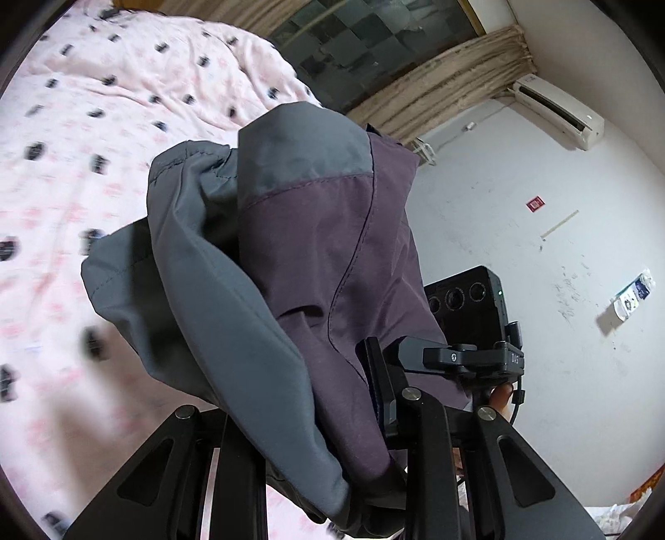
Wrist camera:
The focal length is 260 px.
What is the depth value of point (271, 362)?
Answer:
2.5 inches
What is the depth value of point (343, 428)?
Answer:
2.7 inches
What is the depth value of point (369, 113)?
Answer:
66.4 inches
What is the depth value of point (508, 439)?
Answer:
2.0 inches
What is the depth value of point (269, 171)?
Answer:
3.1 inches
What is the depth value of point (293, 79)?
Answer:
19.6 inches
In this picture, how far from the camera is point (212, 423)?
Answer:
2.7 inches
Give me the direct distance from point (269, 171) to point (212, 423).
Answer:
3.5 inches
